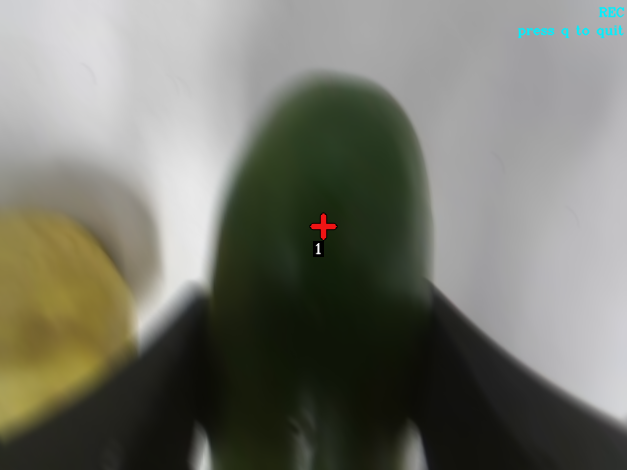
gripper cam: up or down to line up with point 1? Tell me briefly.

Up, in its own frame.

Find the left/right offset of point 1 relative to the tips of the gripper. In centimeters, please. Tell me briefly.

About 0.2 centimeters to the right, I think.

